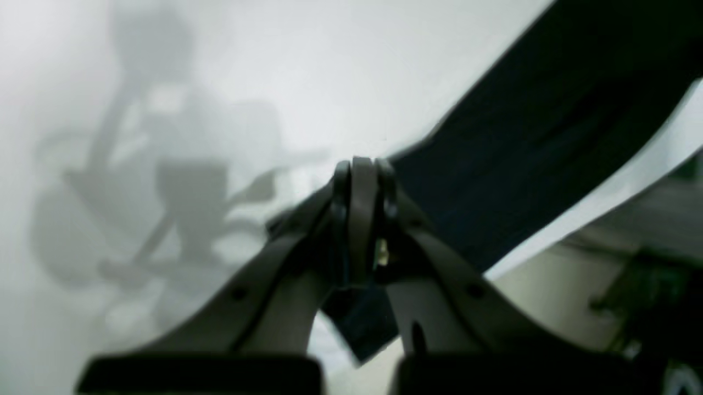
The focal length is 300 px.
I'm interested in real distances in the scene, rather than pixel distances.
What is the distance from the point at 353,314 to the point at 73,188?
249 millimetres

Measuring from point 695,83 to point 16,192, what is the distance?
2.150 feet

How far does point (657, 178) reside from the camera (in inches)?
13.83

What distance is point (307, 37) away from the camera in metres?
0.226

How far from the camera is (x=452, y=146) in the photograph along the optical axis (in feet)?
0.906

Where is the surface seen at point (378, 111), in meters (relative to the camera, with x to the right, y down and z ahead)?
(0.018, -0.076, 0.252)

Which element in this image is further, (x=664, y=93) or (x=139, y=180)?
(x=664, y=93)

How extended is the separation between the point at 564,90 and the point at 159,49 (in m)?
0.351

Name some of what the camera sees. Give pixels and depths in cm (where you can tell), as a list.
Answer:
- t-shirt [550, 136]: 29.9 cm
- floor [593, 258]

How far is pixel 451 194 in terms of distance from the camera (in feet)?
0.945

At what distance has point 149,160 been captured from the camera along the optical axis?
0.222 metres

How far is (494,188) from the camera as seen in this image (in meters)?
0.298

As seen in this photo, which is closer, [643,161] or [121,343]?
[121,343]

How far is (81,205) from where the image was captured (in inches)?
8.62

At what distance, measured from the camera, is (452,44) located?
0.253m

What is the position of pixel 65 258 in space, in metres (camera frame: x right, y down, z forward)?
(-0.224, 0.044, 0.225)

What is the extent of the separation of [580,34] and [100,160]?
0.424 m
